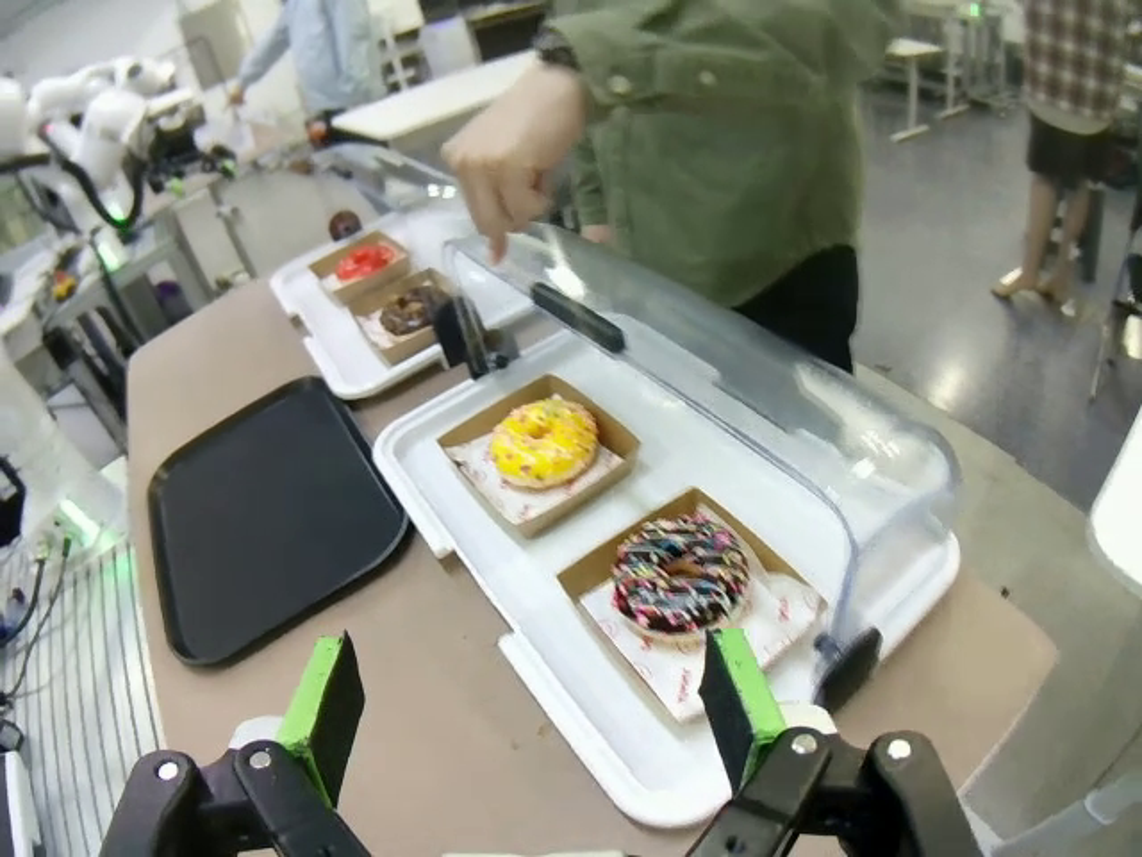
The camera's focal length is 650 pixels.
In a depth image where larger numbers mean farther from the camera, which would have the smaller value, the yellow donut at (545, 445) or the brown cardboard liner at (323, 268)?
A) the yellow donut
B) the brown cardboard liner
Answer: A
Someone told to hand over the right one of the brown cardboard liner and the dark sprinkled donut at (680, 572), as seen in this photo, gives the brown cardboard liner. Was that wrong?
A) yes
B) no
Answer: A
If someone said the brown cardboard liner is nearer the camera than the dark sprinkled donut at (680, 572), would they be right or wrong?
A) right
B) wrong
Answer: B
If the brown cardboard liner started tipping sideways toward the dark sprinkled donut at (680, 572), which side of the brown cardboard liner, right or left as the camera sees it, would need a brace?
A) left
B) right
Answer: B
